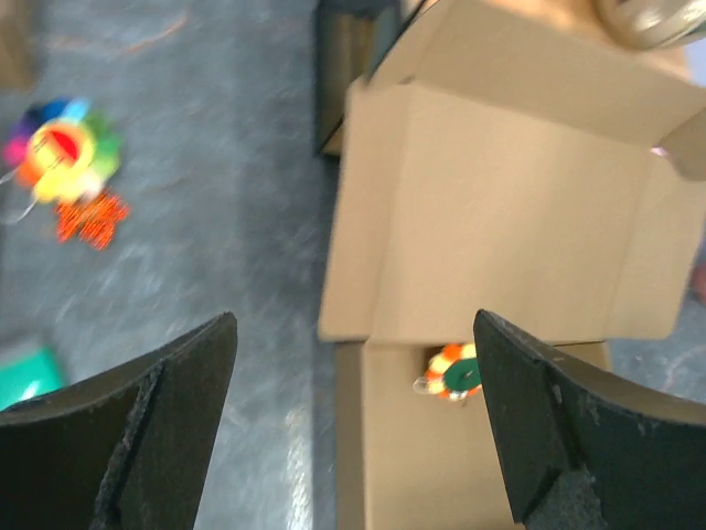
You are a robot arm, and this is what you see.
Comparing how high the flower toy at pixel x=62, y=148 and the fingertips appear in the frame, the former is higher.
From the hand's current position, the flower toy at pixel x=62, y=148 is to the left.
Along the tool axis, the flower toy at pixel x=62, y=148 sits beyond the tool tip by 17.0 centimetres.
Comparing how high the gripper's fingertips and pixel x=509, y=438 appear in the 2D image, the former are higher.
